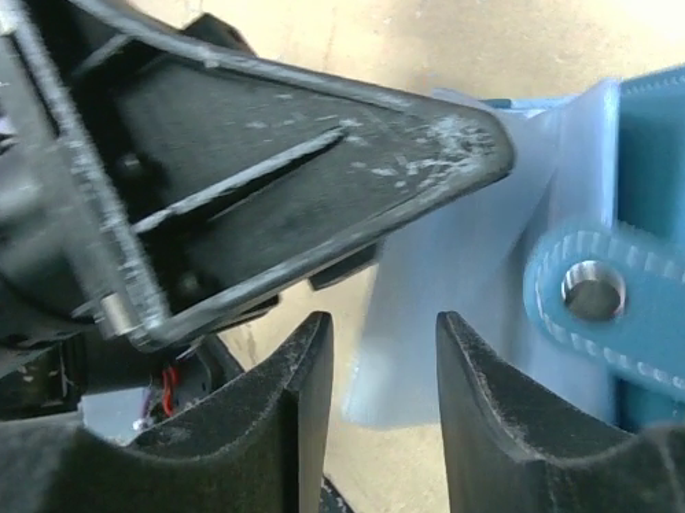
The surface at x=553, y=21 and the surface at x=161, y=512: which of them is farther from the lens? The surface at x=553, y=21
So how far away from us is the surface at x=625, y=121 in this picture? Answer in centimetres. 10.5 cm
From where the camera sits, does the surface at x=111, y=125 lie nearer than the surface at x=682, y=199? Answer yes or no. No
